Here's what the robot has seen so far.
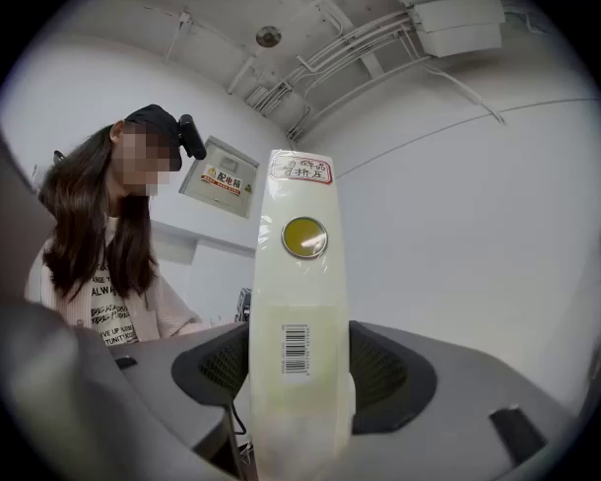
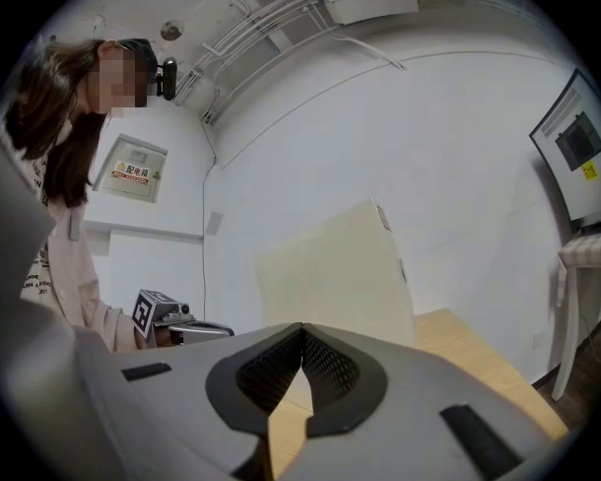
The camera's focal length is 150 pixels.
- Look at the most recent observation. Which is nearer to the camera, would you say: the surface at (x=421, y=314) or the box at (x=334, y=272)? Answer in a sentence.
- That would be the box at (x=334, y=272).
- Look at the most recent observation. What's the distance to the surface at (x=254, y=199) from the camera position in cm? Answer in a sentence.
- I'd say 95.4cm.
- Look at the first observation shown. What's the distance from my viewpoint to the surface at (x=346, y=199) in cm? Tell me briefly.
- 104.8cm.
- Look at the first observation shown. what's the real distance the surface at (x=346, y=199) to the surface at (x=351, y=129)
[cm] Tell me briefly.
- Best guess: 72.6cm.
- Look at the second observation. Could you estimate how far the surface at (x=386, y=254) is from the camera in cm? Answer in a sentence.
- I'd estimate 14.9cm.
